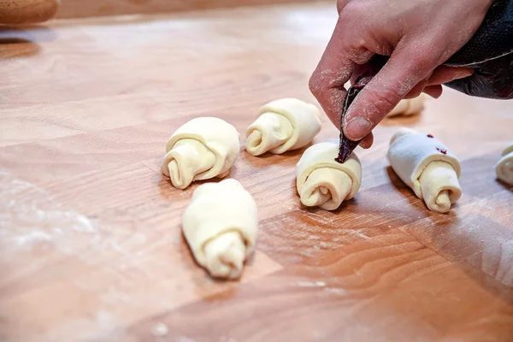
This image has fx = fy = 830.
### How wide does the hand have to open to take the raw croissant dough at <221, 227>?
About 1.9 in

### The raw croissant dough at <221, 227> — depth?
About 21.2 in

